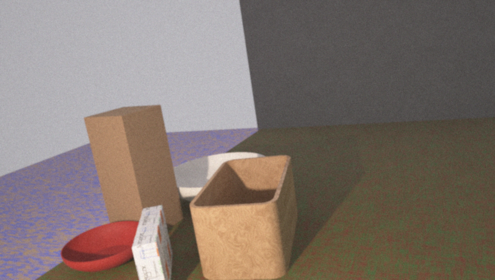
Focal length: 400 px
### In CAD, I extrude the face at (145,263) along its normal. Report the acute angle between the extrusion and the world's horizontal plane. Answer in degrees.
0

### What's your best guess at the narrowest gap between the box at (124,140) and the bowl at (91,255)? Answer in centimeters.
0.5

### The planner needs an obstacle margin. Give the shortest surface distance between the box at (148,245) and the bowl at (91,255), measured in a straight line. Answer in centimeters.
0.6

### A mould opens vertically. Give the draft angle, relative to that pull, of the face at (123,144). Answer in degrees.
0

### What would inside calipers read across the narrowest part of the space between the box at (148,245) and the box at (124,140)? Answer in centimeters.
6.4

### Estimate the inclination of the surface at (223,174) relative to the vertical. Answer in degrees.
0

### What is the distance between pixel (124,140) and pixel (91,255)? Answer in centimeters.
19.4

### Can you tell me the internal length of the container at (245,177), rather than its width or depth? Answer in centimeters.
19.9

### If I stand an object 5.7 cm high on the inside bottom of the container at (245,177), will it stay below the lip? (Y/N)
Y

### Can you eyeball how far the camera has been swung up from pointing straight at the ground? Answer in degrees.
77

